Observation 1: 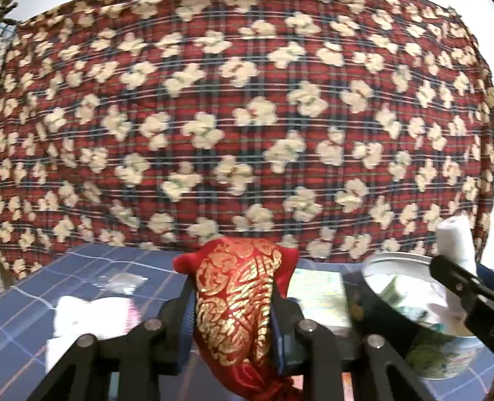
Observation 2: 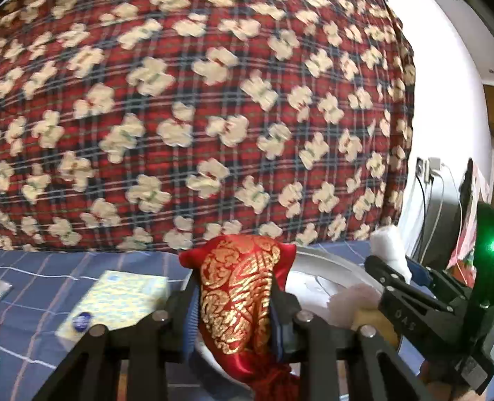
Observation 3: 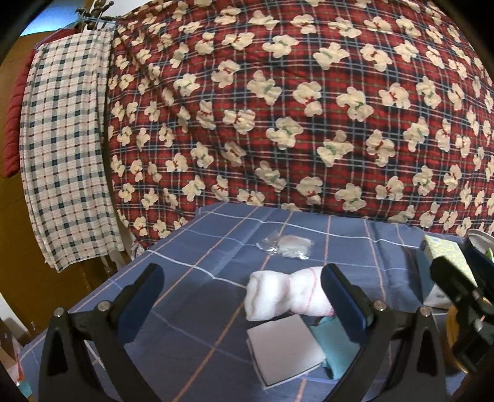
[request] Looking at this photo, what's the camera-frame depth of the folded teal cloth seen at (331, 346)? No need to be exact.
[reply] Roughly 0.12 meters from the viewpoint.
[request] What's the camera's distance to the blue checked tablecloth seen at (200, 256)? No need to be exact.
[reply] Somewhere near 0.29 meters.
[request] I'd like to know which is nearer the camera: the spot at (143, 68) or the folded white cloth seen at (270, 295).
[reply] The folded white cloth seen at (270, 295) is the nearer one.
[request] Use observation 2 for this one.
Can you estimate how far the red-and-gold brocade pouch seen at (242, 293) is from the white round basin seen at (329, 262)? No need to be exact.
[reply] Just about 0.28 meters.
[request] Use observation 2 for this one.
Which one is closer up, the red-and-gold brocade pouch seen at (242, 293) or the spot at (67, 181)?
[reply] The closer one is the red-and-gold brocade pouch seen at (242, 293).
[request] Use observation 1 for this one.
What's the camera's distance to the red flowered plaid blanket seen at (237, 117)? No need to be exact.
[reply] That's 0.41 meters.
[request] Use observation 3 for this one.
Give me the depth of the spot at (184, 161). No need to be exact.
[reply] I'd say 0.54 meters.
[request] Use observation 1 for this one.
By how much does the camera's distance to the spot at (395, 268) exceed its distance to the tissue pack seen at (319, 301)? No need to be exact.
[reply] Approximately 0.14 meters.
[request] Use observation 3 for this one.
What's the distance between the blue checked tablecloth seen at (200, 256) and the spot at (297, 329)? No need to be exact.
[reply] Roughly 0.19 meters in a straight line.
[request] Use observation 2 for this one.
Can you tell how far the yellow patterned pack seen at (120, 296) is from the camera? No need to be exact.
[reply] That's 0.18 meters.
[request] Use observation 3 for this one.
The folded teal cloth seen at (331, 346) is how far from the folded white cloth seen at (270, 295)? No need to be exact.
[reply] Close to 0.08 meters.
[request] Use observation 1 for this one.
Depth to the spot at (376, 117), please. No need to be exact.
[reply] The spot at (376, 117) sits about 0.41 meters away.
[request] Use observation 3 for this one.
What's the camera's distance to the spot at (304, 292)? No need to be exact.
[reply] The depth is 0.17 meters.
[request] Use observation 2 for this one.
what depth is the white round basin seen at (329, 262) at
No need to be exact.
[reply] It's roughly 0.33 meters from the lens.
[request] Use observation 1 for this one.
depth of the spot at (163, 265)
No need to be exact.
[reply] 0.41 meters from the camera.
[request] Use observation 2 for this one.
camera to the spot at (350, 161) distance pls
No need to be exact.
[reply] Roughly 0.48 meters from the viewpoint.
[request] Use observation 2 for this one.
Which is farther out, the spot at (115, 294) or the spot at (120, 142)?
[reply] The spot at (120, 142) is the more distant one.
